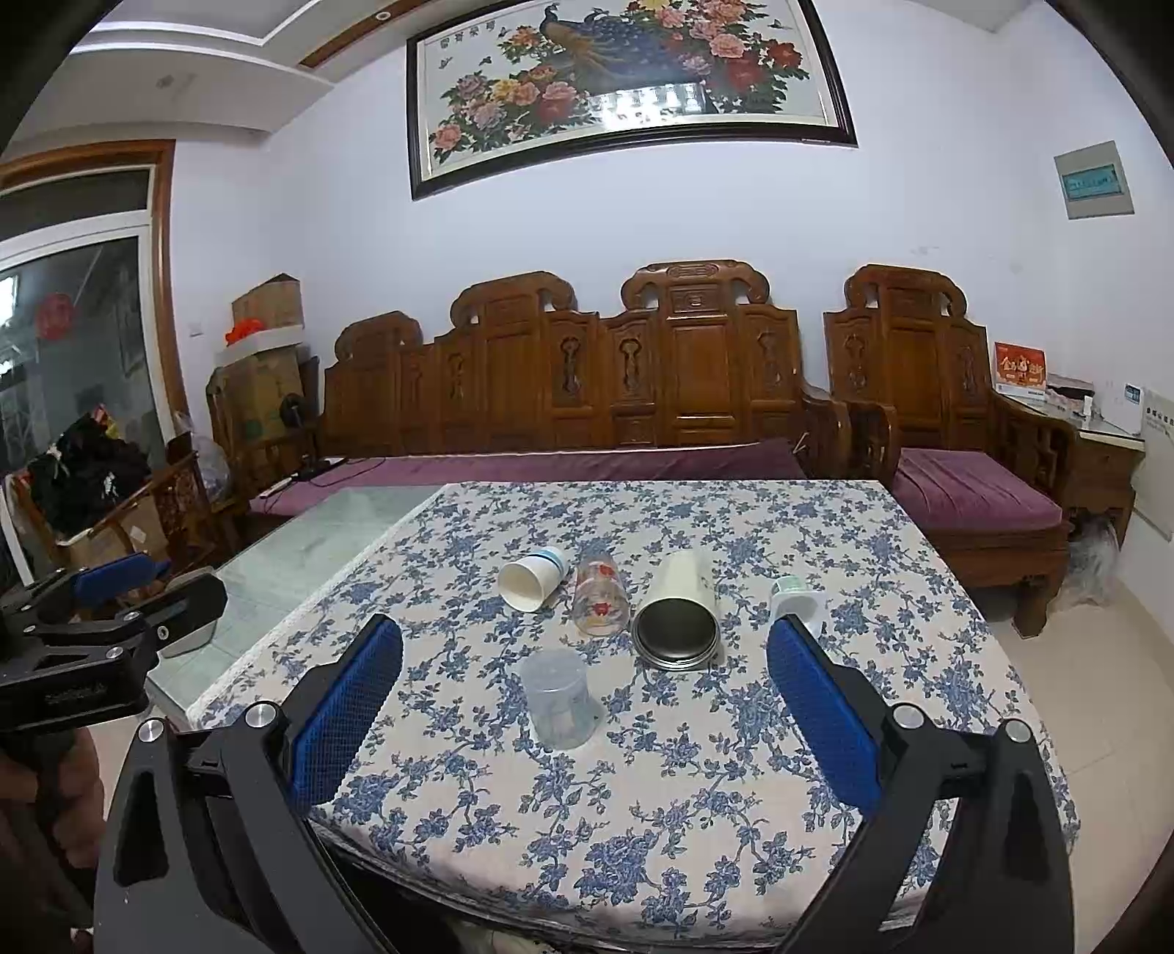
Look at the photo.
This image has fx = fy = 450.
At its longest, the white paper cup at (527, 581) measures roughly 0.10m.
The true width of the white paper cup at (527, 581) is 0.06m.
The translucent plastic cup at (560, 707) and the white paper cup at (527, 581) sit about 0.24m from each other.
